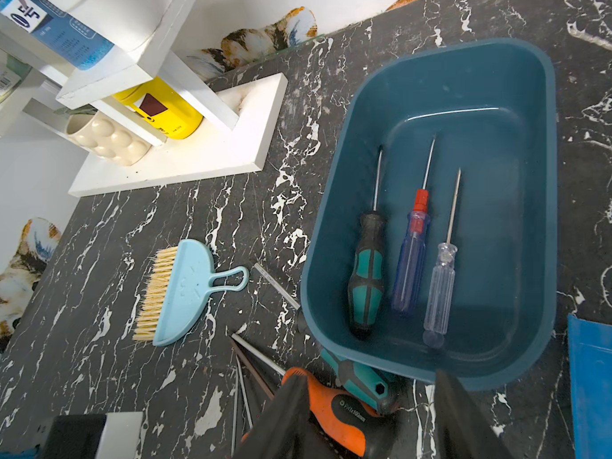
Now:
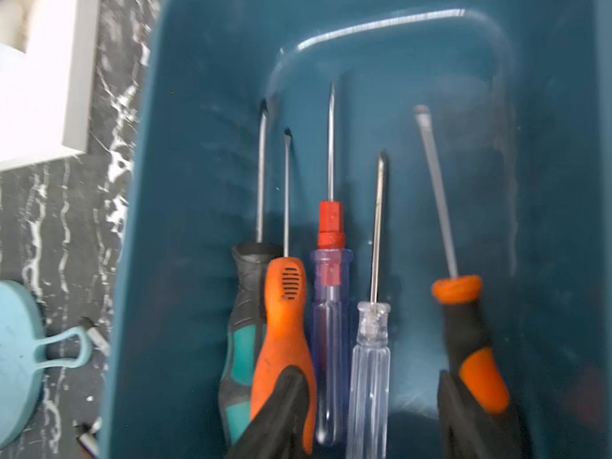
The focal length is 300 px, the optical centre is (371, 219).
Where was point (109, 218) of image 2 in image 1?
[272, 206]
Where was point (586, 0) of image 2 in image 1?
[543, 100]
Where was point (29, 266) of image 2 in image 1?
[211, 233]
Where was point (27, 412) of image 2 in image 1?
[194, 320]
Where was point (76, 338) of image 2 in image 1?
[239, 274]
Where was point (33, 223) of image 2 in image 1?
[218, 209]
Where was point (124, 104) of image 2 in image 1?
[292, 146]
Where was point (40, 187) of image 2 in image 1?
[227, 189]
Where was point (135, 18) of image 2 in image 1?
[305, 103]
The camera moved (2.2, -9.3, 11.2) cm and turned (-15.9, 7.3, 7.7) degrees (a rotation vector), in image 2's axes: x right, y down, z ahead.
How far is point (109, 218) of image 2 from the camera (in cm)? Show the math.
Match in image 1: (272, 206)
Lens distortion: small
Corrected for the turn = (272, 206) rotated by (15.9, -7.3, -7.7) degrees = (214, 134)
Shift in x = 214 - 109 = 105 px
Pixels from centre = 214 - 371 = -157 px
Depth = (focal length * move right - pixels from centre * move ahead) / shift = (300 * 2.2 - (-157) * 11.2) / 105 = (660 - (-1758.4)) / 105 = 2418.4 / 105 = 23.0 cm
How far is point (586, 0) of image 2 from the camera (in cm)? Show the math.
Match in image 1: (543, 100)
Lens distortion: small, but non-square pixels can throw off triangulation
Depth ~ 8.2 cm
